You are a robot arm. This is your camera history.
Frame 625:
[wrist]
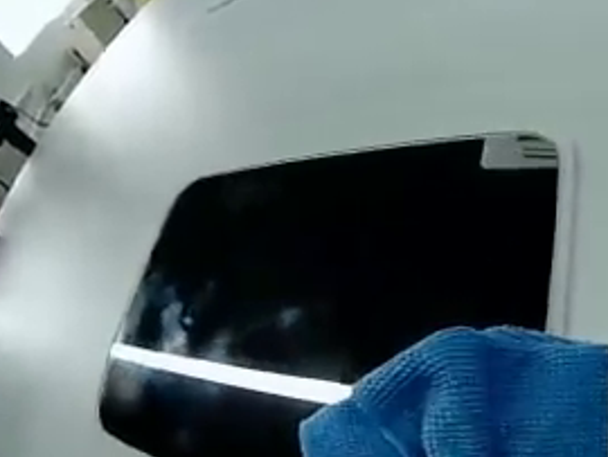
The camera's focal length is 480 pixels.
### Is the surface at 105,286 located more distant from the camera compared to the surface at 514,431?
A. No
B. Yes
B.

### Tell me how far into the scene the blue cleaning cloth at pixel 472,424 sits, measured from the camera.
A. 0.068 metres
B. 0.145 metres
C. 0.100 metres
C.

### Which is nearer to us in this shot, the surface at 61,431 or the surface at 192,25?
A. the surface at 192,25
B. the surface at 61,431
B.

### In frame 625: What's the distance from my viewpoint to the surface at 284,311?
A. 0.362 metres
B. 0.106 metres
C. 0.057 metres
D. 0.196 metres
D.

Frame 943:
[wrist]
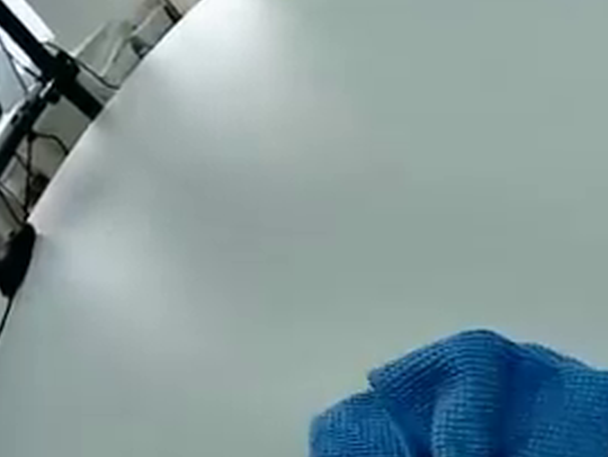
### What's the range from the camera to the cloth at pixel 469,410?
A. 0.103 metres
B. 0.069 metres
A.

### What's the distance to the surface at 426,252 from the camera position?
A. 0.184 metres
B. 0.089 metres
A.

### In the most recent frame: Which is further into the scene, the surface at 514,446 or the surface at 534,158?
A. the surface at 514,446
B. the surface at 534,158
B.

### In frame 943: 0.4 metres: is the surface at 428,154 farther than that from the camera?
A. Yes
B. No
B.

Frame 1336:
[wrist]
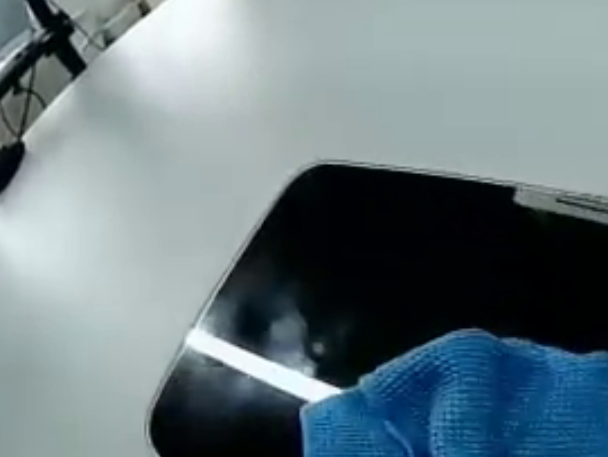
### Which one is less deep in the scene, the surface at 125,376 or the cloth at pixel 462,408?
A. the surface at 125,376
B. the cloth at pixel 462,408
B.

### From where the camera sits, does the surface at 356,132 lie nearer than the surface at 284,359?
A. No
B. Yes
A.

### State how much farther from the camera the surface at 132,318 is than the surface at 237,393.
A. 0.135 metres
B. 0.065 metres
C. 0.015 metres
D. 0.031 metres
B.

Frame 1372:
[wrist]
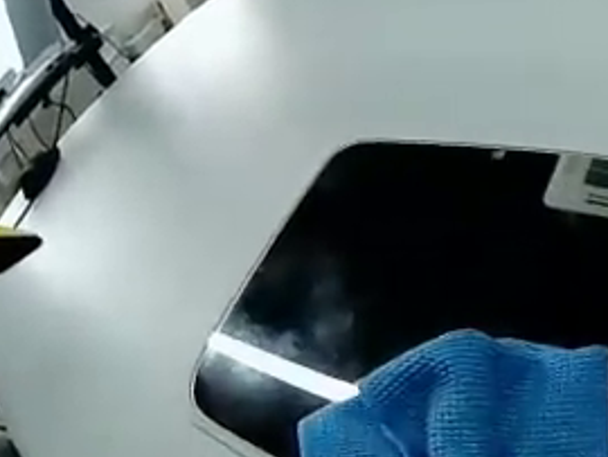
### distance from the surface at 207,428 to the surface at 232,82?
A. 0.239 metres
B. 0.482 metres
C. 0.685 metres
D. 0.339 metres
D.

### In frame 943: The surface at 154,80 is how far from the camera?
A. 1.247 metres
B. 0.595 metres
B.

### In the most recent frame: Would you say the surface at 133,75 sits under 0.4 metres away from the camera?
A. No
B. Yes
A.

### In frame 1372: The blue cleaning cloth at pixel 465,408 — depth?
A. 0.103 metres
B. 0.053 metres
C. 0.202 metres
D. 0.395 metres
A.

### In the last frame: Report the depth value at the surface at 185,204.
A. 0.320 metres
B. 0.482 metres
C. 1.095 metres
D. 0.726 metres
A.

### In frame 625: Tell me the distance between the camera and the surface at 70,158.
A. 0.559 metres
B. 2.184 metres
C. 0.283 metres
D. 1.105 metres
A.

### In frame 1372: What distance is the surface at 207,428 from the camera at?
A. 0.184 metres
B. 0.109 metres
A.

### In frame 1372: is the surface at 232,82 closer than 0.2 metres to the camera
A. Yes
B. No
B.

